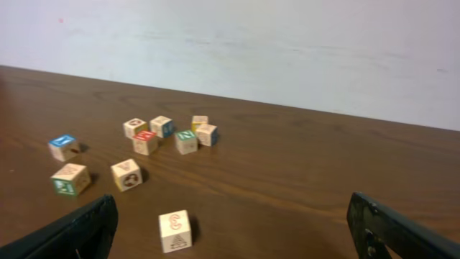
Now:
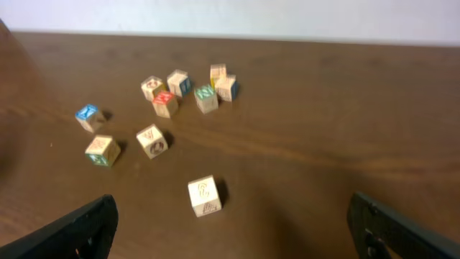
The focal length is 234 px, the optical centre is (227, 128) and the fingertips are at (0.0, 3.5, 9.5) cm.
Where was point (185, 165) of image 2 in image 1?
[158, 200]
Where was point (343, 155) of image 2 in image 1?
[313, 203]
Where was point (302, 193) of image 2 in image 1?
[273, 236]
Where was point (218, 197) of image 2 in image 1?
[190, 230]
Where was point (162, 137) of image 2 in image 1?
[139, 170]
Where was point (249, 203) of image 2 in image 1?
[220, 242]
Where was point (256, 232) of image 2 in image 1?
out of view
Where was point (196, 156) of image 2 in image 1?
[170, 192]
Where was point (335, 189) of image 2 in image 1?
[305, 233]
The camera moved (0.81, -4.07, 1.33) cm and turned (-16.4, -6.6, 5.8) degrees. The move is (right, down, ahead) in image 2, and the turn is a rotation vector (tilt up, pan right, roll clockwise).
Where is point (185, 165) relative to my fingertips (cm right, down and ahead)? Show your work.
Match in image 1: (158, 200)
Lens distortion: small
Without the rotation = (158, 200) rotated by (16.4, 6.6, -5.8) degrees = (193, 135)
Parallax in y = 135 − 165 = -30 px
Pixels from centre = 135 − 128 = 7 px
Depth = (focal length × move down − pixels from centre × move ahead) ÷ parallax = (234 × (-4.07) − 7 × 1.33) ÷ (-30) = (-952.38 − 9.31) ÷ (-30) = -961.69 ÷ (-30) = 32.1 cm
Right of the camera = (x − centre x) × depth ÷ focal length = (185 − 227) × 32.1 ÷ 234 = -5.8 cm
Down from the camera = (y − centre y) × depth ÷ focal length = (165 − 128) × 32.1 ÷ 234 = 5.1 cm
Offset = (right, down, depth) − fingertips = (-5.8, 5.1, 32.1) − (0.0, 3.5, 9.5) = (-5.8, 1.6, 22.6) cm
Would the fingertips close on that exact spot? no
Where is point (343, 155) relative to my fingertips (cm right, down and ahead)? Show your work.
Match in image 1: (313, 203)
Lens distortion: small
Without the rotation = (313, 203) rotated by (16.4, 6.6, -5.8) degrees = (344, 125)
Parallax in y = 125 − 155 = -30 px
Pixels from centre = 125 − 128 = -3 px
Depth = (focal length × move down − pixels from centre × move ahead) ÷ parallax = (234 × (-4.07) − (-3) × 1.33) ÷ (-30) = (-952.38 − (-3.99)) ÷ (-30) = -948.39 ÷ (-30) = 31.6 cm
Right of the camera = (x − centre x) × depth ÷ focal length = (343 − 227) × 31.6 ÷ 234 = 15.7 cm
Down from the camera = (y − centre y) × depth ÷ focal length = (155 − 128) × 31.6 ÷ 234 = 3.6 cm
Offset = (right, down, depth) − fingertips = (15.7, 3.6, 31.6) − (0.0, 3.5, 9.5) = (15.7, 0.1, 22.1) cm
Would the fingertips close on that exact spot? no
